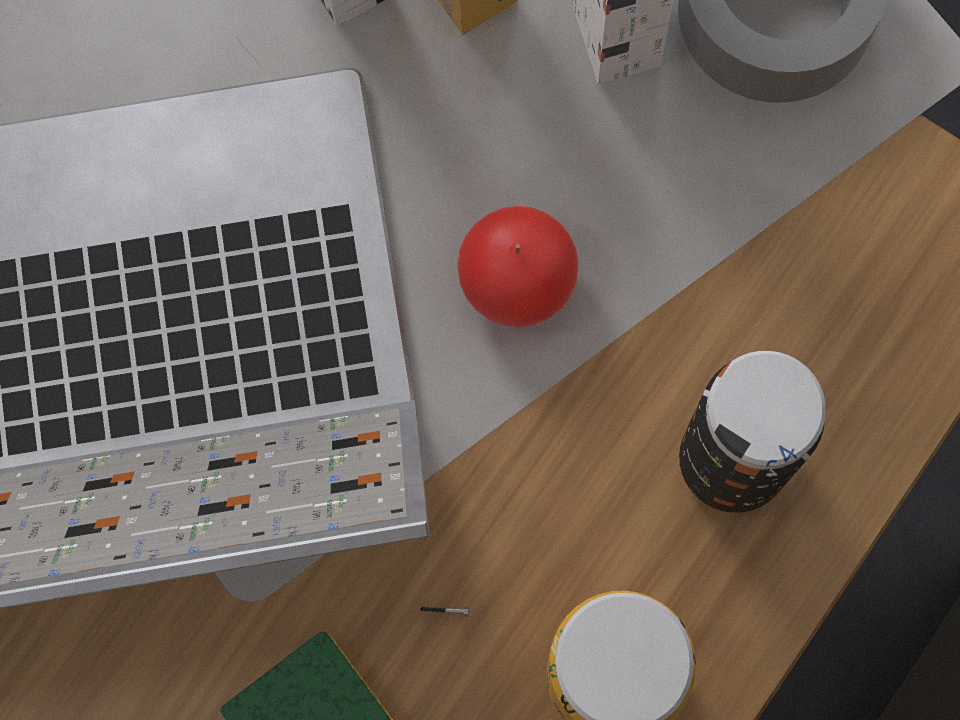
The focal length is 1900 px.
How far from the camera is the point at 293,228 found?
3.510 ft

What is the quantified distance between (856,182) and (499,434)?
25.0 centimetres

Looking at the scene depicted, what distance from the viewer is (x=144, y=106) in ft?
3.572

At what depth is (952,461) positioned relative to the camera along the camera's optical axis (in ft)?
6.021

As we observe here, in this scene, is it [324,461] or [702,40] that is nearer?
[324,461]

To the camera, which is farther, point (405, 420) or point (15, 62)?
point (15, 62)

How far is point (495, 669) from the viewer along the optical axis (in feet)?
3.370

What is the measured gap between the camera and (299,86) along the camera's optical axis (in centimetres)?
109.0

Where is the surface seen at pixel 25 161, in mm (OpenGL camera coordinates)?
(-259, 113, -1083)

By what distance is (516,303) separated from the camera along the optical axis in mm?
1019

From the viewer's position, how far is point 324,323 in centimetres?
105.7

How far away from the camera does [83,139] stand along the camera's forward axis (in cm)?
108.5

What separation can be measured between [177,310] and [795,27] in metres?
0.391

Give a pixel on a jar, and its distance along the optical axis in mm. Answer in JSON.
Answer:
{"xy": [621, 660], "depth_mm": 901}

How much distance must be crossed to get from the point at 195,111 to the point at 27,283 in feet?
0.447

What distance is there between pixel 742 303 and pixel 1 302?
1.362ft

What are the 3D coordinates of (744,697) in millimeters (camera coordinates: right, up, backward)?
(142, -181, -1021)

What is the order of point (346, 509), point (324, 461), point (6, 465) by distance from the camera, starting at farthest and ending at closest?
point (6, 465), point (324, 461), point (346, 509)
